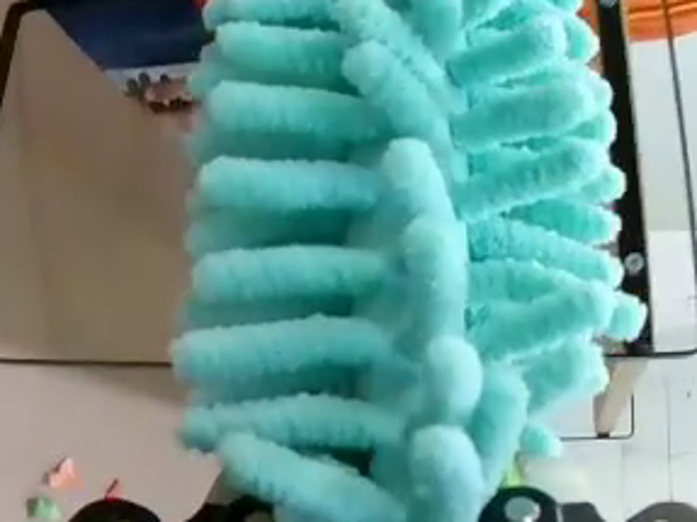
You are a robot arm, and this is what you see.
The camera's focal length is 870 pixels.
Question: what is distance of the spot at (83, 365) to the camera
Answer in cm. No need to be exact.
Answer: About 56 cm.

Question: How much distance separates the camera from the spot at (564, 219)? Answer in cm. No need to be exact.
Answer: About 12 cm.

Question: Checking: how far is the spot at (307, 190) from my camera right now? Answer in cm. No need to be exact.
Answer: About 11 cm.

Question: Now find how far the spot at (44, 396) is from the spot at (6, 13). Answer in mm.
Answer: About 234 mm.

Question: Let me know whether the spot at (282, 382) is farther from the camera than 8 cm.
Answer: Yes.

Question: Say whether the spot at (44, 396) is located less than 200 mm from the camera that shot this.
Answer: No.

